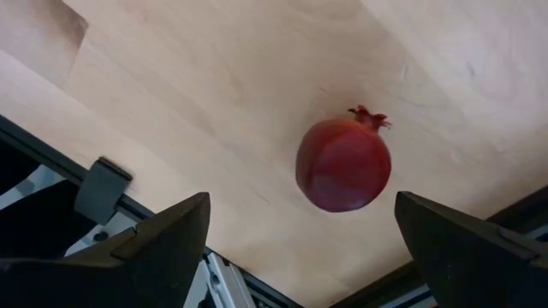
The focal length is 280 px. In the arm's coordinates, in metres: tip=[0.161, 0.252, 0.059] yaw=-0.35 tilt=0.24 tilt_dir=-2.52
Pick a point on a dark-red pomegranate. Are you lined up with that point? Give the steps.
Dark-red pomegranate: pixel (342, 164)
Where the gripper would land: (305, 167)
Gap right in the image ~ 0.016 m
Gap up in the image ~ 0.005 m
Image right, in the arm's axes = (cos(yaw), sin(yaw)) = (cos(-0.35), sin(-0.35)) = (0.939, -0.343)
Image up, in the arm's axes = (-sin(yaw), cos(yaw)) = (0.343, 0.939)
Move = gap right * image right + gap up * image up = 0.016 * (0.939, -0.343) + 0.005 * (0.343, 0.939) = (0.017, -0.001) m
Goal = tip + move = (0.161, 0.252) + (0.017, -0.001) = (0.178, 0.251) m
Distance to move = sqrt(0.017**2 + (-0.001)**2) = 0.017 m
Lined up (within 0.02 m)? 0.017 < 0.02, so yes
